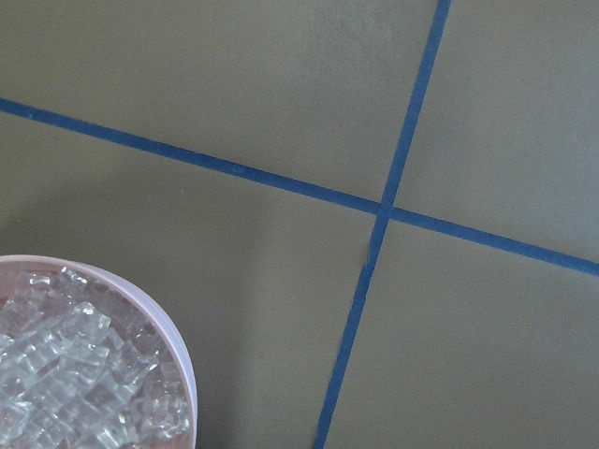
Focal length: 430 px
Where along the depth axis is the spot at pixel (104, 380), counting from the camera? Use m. 0.28 metres
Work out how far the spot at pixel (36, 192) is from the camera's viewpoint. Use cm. 34 centimetres
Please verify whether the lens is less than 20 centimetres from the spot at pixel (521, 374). no
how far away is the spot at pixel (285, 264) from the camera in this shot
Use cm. 35 centimetres
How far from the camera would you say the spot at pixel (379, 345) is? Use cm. 35 centimetres
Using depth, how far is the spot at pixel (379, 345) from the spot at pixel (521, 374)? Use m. 0.12 metres
